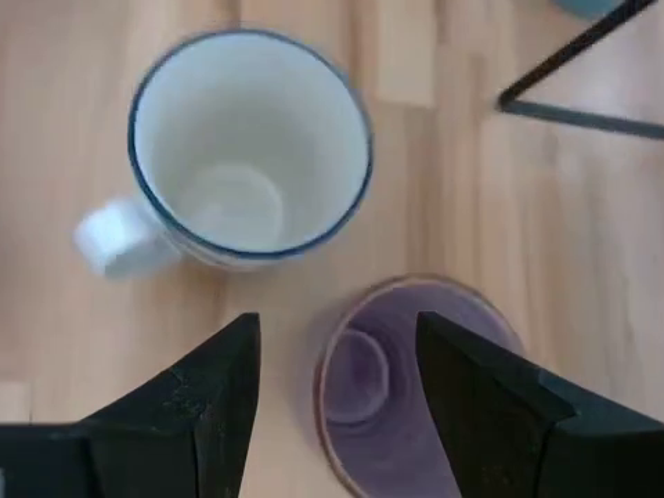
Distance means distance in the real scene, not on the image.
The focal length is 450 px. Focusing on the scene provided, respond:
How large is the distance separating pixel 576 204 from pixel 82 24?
1.118ft

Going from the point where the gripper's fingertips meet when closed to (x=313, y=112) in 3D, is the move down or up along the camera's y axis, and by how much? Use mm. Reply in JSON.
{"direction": "up", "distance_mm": 75}

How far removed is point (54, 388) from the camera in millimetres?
210

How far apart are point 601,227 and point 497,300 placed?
10.6 centimetres

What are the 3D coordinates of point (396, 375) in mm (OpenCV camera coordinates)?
(35, 70, 253)

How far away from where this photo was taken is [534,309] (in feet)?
0.996

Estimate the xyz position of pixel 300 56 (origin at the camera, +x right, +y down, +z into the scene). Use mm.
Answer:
(-12, -73, 170)

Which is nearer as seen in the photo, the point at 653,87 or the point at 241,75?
the point at 241,75

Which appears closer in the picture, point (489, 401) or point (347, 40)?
point (489, 401)

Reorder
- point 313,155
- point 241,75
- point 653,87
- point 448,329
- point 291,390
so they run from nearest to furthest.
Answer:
point 448,329
point 241,75
point 313,155
point 291,390
point 653,87

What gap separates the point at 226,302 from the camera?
24.3 cm

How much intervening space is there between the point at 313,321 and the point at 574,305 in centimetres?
18.4

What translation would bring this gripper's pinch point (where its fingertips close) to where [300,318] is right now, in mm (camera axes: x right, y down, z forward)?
(-21, 20, 145)

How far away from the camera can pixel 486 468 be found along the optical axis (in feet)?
0.250

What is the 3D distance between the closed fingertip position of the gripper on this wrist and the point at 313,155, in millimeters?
110

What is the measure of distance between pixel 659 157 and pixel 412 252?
0.752 ft

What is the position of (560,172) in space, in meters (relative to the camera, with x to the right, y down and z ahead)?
(0.163, -0.055, 0.332)

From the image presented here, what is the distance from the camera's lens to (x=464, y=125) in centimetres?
31.4

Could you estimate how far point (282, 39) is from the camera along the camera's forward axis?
0.546ft

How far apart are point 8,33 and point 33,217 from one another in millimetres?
106

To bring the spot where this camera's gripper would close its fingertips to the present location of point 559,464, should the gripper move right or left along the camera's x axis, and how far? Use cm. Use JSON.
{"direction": "right", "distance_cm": 2.6}

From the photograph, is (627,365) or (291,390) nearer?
(291,390)

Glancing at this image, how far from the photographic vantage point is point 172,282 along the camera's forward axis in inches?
9.30

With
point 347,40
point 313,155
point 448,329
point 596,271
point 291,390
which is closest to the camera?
point 448,329

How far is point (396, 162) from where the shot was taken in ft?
0.960

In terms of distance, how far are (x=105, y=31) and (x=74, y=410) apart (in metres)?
0.209

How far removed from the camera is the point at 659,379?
0.323 m
